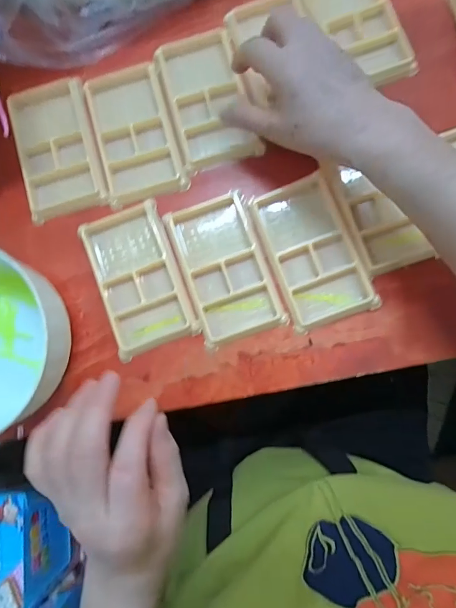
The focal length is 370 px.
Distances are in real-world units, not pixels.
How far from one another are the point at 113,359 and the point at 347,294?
22.9 cm

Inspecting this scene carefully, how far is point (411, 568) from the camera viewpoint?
216 millimetres

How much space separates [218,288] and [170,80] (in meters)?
0.219

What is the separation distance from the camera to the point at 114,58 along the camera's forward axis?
0.386 metres

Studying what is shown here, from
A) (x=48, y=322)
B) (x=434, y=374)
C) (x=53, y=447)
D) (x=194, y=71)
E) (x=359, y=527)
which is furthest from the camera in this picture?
(x=434, y=374)

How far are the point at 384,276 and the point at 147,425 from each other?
0.844 feet

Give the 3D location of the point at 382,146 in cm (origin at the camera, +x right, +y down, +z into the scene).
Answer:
(11.1, -11.3, 26.4)

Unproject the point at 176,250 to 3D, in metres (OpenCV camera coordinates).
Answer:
(-0.049, -0.051, 0.352)

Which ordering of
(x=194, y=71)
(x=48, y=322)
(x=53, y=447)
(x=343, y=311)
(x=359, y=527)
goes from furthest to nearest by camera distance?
(x=194, y=71) → (x=343, y=311) → (x=48, y=322) → (x=359, y=527) → (x=53, y=447)

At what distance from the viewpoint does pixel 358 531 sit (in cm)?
25.3

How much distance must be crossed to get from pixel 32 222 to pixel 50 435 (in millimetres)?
225

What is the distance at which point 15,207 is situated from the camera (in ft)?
1.215

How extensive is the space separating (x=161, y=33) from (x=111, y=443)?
40.2cm

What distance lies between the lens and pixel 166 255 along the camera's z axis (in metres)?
0.348

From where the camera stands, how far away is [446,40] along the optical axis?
366 millimetres

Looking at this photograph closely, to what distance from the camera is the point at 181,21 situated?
0.385 m

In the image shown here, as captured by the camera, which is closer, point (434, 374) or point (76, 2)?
point (76, 2)

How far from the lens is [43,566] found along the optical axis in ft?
1.533

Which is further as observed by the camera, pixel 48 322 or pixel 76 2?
pixel 76 2

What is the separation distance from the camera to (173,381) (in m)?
0.347

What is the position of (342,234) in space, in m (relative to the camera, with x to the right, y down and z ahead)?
(0.105, -0.064, 0.338)

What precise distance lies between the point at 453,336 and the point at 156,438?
270mm
